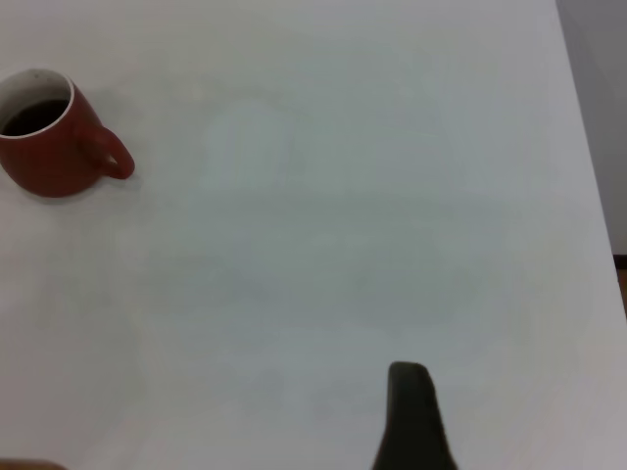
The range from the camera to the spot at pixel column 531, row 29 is 26.4 inches.
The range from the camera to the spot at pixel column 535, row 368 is 19.1 inches.
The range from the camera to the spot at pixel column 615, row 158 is 39.7 inches.
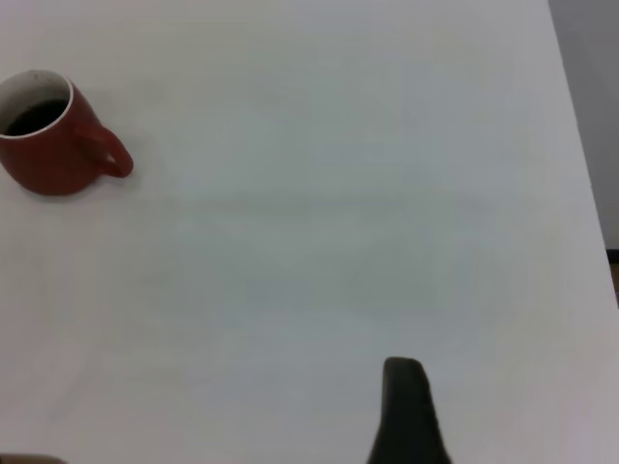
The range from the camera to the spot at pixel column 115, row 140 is 21.0 inches.
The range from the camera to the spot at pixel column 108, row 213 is 21.6 inches.
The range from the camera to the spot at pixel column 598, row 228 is 21.5 inches.
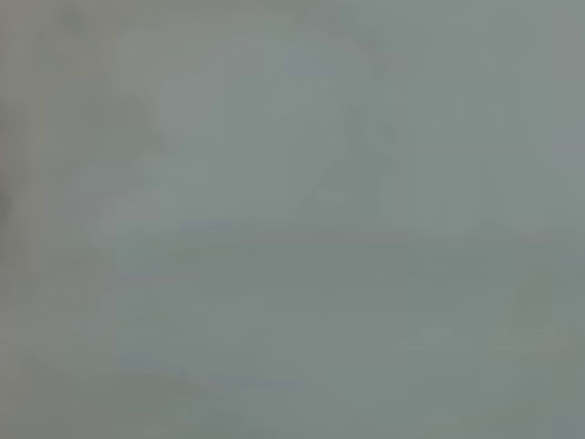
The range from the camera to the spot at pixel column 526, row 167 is 22.7 inches.
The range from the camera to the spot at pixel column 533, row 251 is 21.8 inches.
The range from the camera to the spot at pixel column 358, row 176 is 22.8 inches.
